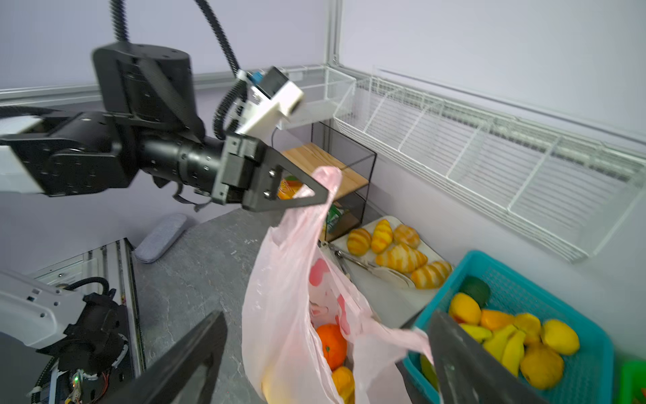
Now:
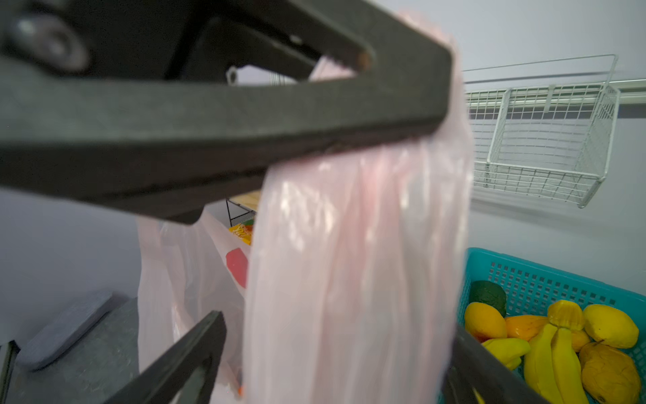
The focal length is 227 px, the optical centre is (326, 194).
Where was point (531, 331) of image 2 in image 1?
[497, 324]
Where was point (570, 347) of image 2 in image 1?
[521, 342]
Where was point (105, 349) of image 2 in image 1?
[189, 259]
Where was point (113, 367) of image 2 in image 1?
[197, 273]
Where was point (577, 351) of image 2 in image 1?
[525, 345]
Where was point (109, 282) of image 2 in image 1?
[183, 209]
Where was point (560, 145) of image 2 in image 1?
[586, 196]
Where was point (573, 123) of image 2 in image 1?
[606, 183]
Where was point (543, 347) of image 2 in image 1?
[501, 338]
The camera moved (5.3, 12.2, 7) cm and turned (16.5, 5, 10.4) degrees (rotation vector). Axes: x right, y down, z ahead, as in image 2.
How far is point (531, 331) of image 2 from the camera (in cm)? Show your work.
Same point in image 1: (497, 324)
Lens distortion: small, but non-square pixels can throw off triangulation
Depth by eye ≈ 37.3 cm
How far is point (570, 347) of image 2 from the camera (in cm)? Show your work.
Same point in image 1: (521, 342)
Lens distortion: small, but non-square pixels can throw off triangulation
Depth by eye ≈ 33.6 cm
